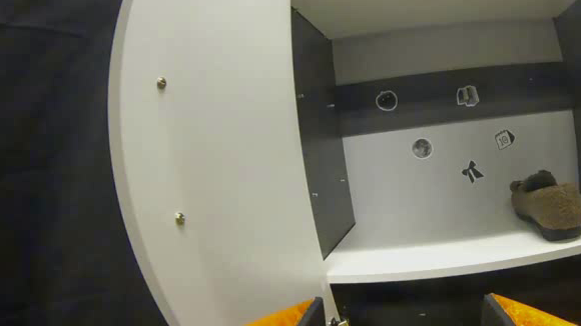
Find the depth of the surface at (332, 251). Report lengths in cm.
Around 49.7 cm.

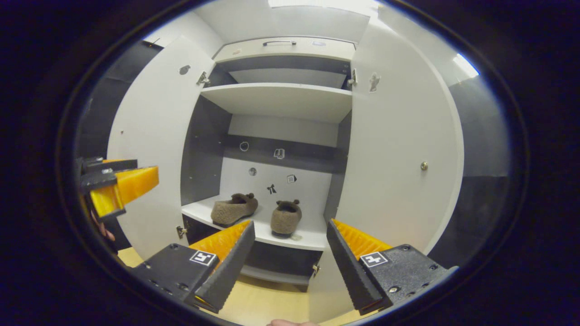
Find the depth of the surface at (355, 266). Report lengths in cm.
Around 6.2 cm.

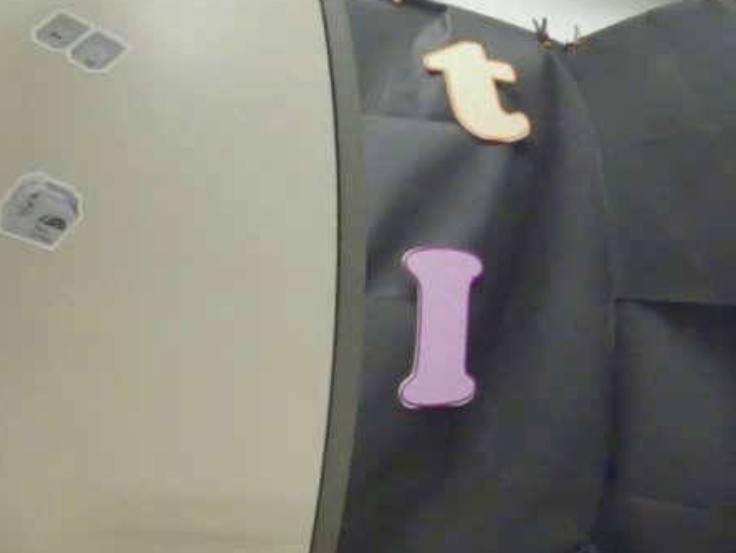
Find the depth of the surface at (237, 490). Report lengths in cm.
Around 27.7 cm.

